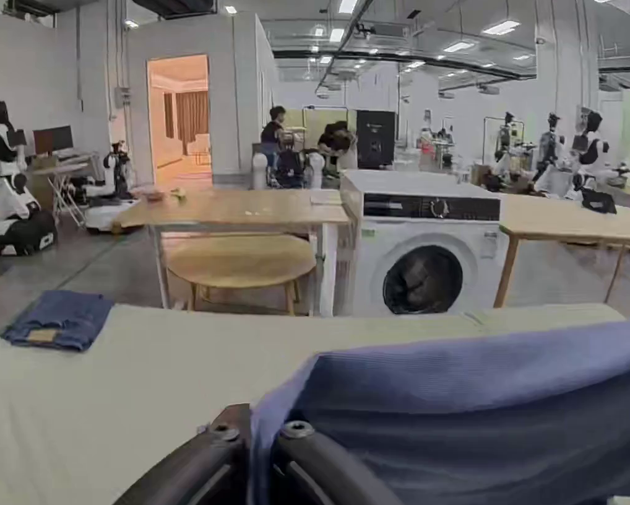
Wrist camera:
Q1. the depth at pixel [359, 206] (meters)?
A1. About 1.26 meters.

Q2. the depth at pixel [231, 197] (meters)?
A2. About 1.64 meters.

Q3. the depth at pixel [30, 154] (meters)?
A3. About 3.73 meters.

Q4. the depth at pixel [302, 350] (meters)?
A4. About 0.81 meters.

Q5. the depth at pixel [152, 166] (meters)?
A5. About 5.81 meters.

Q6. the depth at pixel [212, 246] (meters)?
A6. About 1.84 meters.

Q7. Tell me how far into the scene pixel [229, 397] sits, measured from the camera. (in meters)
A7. Somewhere near 0.63 meters.

